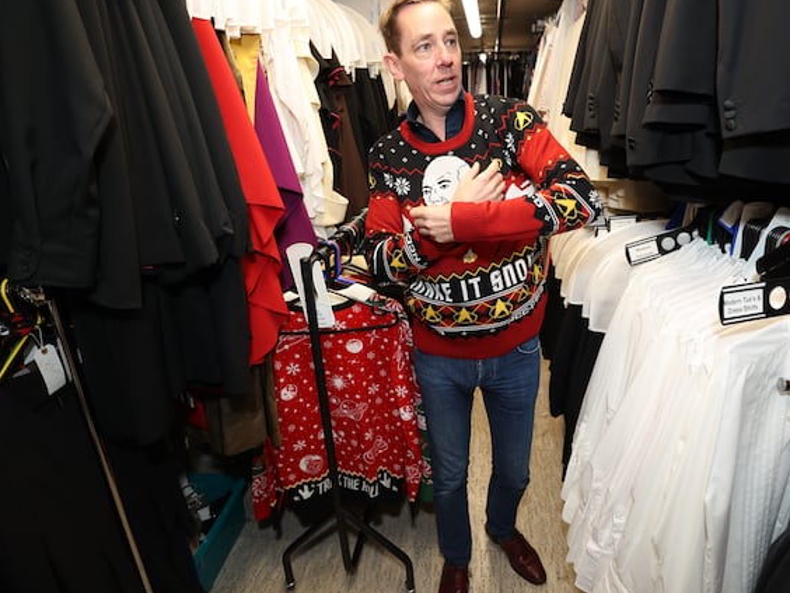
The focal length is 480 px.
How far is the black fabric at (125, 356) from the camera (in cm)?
110.9
